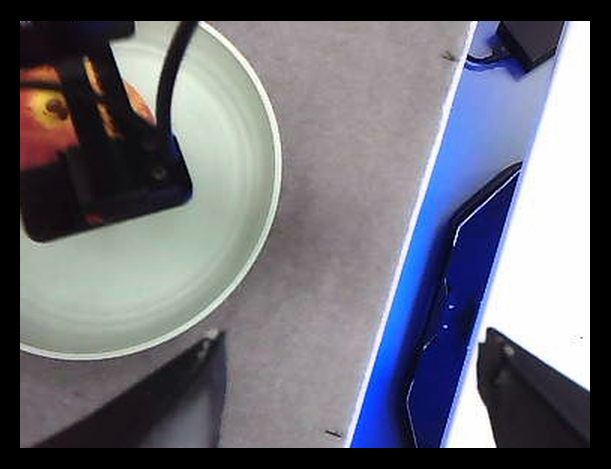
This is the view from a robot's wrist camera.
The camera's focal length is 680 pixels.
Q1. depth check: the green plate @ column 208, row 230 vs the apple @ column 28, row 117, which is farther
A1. green plate

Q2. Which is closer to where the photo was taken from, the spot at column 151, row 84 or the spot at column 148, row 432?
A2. spot at column 148, row 432

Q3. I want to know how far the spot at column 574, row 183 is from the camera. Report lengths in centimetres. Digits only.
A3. 36.1

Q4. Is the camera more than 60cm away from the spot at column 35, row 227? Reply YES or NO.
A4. NO

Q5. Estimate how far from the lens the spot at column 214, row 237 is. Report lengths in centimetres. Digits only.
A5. 38.1

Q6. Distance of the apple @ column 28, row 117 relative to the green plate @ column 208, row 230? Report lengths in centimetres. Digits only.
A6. 10.7

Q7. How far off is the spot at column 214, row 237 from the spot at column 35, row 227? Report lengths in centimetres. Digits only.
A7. 10.2

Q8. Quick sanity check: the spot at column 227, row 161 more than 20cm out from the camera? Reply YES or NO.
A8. YES

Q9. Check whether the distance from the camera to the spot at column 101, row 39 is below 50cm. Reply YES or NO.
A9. YES

